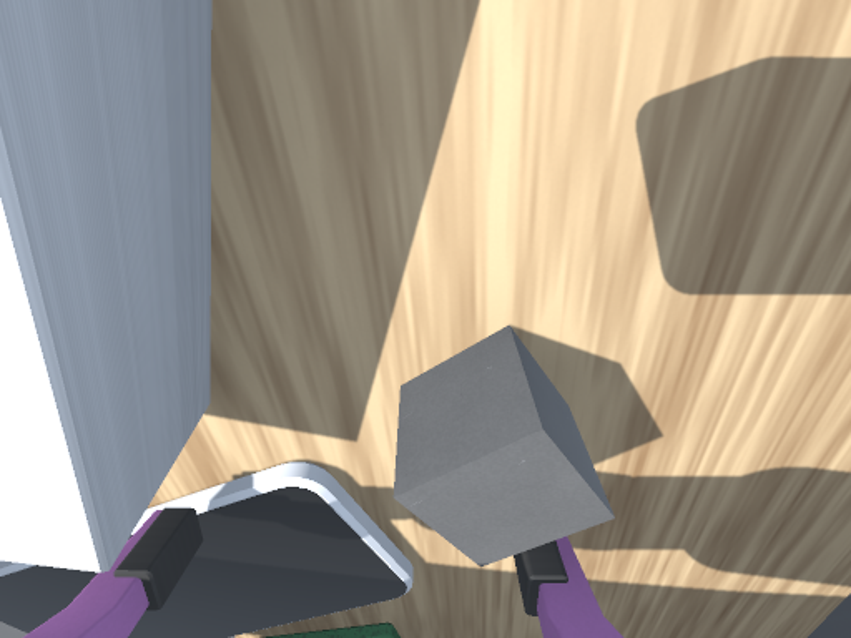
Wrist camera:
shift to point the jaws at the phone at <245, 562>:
4.1 centimeters to the left and 3.3 centimeters down
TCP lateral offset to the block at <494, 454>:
3.1 centimeters to the right
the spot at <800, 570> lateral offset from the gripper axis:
16.0 centimeters to the right
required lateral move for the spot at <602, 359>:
right
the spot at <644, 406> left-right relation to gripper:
right
